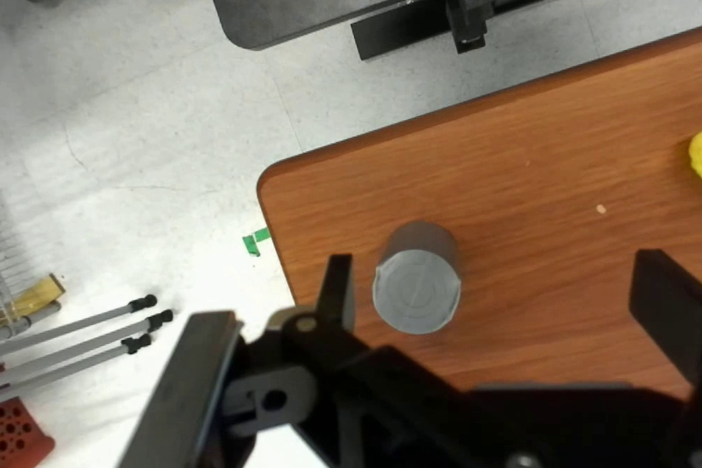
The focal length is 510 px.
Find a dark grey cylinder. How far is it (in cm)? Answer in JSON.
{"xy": [417, 288], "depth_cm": 24.0}
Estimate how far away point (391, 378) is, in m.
0.09
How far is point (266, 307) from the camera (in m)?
1.12
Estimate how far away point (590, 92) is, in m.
0.28
